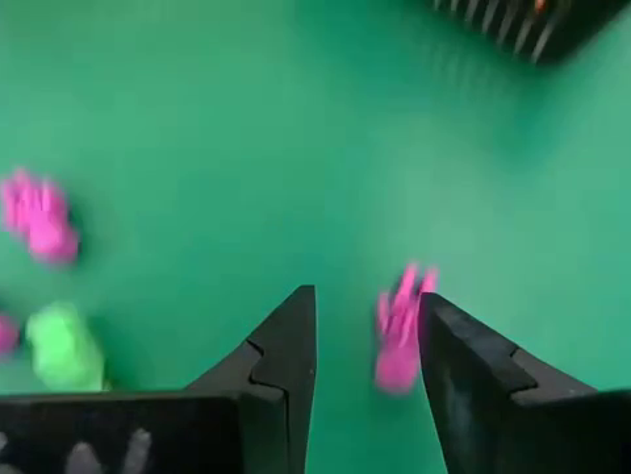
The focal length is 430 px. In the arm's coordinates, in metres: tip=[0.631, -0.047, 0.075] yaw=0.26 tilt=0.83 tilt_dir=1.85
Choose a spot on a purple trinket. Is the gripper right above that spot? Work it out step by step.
Purple trinket: at (400, 331)
Where the gripper would land: (363, 340)
Offset right in the picture ≈ 0.012 m
Offset up in the picture ≈ 0.002 m
Picture right, in the arm's axes = (cos(yaw), sin(yaw)) = (cos(0.26), sin(0.26)) = (0.966, 0.257)
Picture up, in the arm's axes = (-sin(yaw), cos(yaw)) = (-0.257, 0.966)
Move = offset right × picture right + offset up × picture up = 0.012 × (0.966, 0.257) + 0.002 × (-0.257, 0.966) = (0.011, 0.005) m
Target = tip + move = (0.631, -0.047) + (0.011, 0.005) = (0.642, -0.042) m
Length of the move = √(0.011² + 0.005²) = 0.012 m
Lined up (within 0.02 m)? 0.012 < 0.02, so yes
